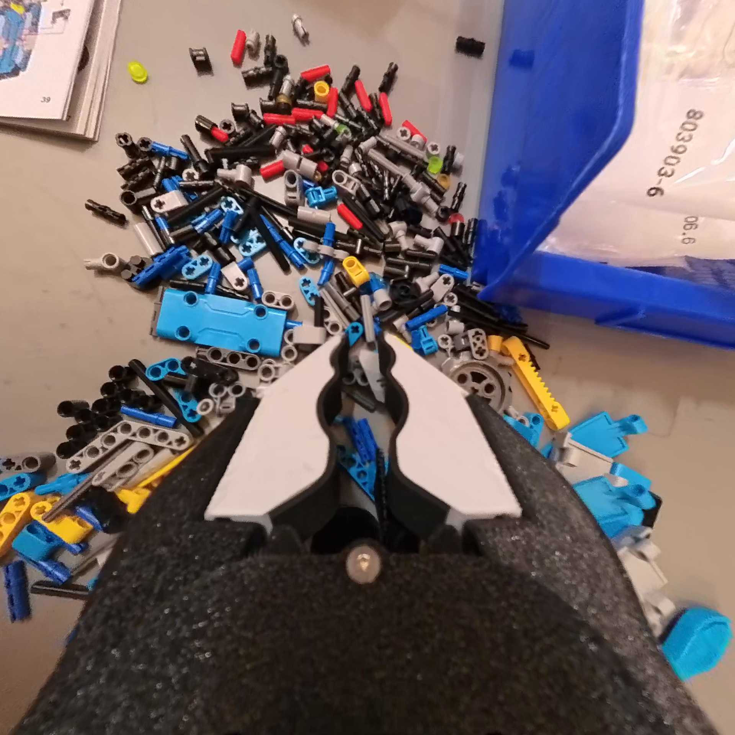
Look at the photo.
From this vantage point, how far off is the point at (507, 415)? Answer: 162 millimeters
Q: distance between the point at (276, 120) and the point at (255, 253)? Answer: 71 millimeters
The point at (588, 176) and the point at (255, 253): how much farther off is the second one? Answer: 77 millimeters
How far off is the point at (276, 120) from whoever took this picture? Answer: 159 millimeters
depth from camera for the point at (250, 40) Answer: 159 millimeters
